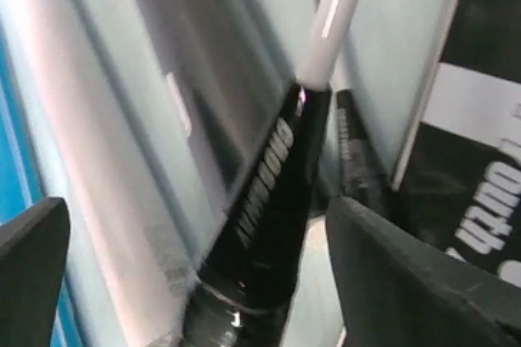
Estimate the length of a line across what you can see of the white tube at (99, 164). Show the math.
Physical size ≈ 6.1 cm
Opposite edges: (69, 178), (139, 148)
Apparent size = √((139 - 69)² + (178 - 148)²) = 76 px
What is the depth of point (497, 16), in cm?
23.7
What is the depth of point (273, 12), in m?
0.352
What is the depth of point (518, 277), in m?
0.229
